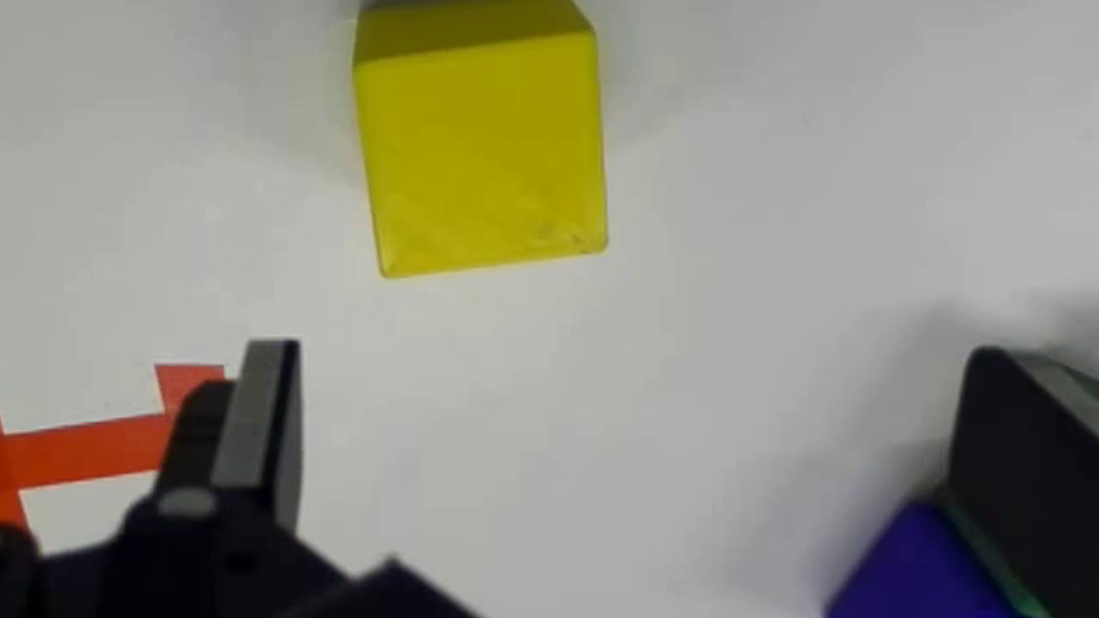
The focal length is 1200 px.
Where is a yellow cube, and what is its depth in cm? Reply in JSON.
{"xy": [472, 69], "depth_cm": 24.4}
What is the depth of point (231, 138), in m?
0.302
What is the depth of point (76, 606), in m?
0.110
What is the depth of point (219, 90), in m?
0.298
